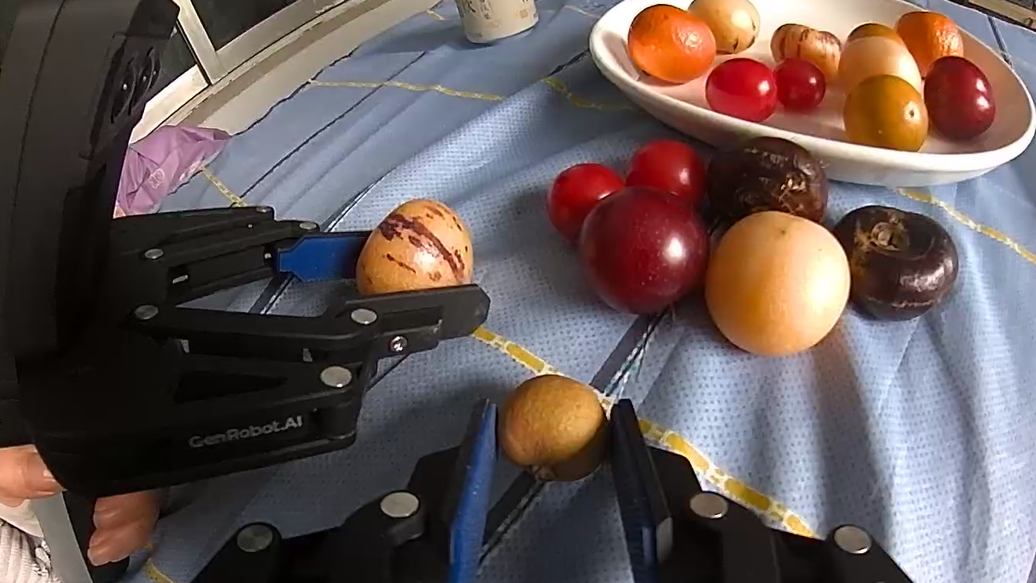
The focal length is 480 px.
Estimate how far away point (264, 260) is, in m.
0.156
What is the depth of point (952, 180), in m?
0.134
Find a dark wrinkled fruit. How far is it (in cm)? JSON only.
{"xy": [904, 259], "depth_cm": 12.1}
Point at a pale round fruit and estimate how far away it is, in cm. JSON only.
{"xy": [778, 273], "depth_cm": 12.0}
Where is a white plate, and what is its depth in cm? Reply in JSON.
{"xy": [834, 8], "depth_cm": 25.9}
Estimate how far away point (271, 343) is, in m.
0.102
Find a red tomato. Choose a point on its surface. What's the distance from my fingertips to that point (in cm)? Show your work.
Where the fingertips would meet: pixel (556, 428), depth ≈ 12.9 cm
Red tomato: pixel (582, 185), depth ≈ 16.7 cm
Forward = object depth - fingertip depth = 16.7 - 12.9 = 3.8 cm
Right of the fingertips ≈ 1.0 cm
Down from the fingertips ≈ -7.6 cm
Total distance = √(forward² + right² + down²) = √(3.8² + 1.0² + (-7.6)²) = 8.6 cm
